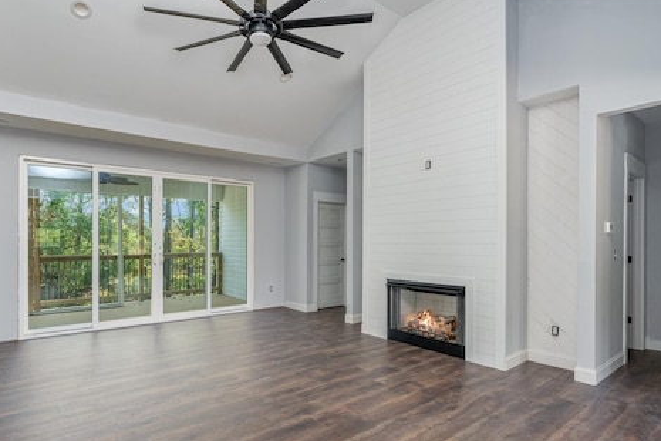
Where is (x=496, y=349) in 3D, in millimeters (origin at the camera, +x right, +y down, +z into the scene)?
(1634, 1310, 3993)

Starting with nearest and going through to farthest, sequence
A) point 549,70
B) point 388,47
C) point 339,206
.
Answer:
1. point 549,70
2. point 388,47
3. point 339,206

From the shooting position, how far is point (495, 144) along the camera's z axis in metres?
4.14

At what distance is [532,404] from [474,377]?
0.62 metres

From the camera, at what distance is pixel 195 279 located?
20.3 feet

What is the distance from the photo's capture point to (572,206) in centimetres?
415

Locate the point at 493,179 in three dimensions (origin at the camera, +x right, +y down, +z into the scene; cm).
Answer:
(159, -38, 412)

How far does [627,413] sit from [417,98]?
3569 mm

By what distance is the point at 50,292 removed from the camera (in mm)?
4680

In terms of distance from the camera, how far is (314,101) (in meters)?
5.96

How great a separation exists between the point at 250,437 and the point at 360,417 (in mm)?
815

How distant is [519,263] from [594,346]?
0.97 metres

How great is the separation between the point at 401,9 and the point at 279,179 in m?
3.55

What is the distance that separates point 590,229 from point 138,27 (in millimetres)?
4783

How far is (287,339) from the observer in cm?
481

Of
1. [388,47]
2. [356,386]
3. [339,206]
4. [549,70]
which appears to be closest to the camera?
[356,386]

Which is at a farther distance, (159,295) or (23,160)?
(159,295)

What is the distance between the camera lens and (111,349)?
160 inches

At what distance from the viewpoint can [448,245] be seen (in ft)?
14.6

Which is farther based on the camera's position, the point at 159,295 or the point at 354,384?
the point at 159,295

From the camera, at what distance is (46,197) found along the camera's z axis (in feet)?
15.5

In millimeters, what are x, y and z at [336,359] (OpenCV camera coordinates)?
(39, 1506, 4051)

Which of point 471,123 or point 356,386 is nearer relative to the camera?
point 356,386
